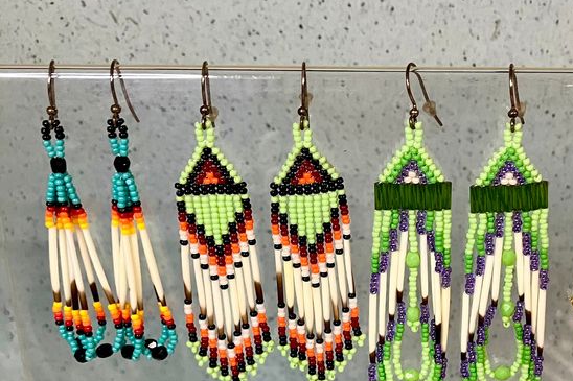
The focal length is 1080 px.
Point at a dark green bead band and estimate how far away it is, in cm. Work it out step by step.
Location: (508, 197)
Edges: (470, 200), (547, 194)
Size in the image = √((547 − 470)² + (200 − 194)²) = 77 px
Real size ≈ 1.8 cm
Distance = focal length × real size ÷ size in the image = 1080 × 1.8 ÷ 77 = 25.2 cm
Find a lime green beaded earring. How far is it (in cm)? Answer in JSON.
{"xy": [428, 276], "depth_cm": 25.5}
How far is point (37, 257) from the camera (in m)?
0.270
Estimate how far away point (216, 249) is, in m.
0.248
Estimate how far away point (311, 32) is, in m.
0.256
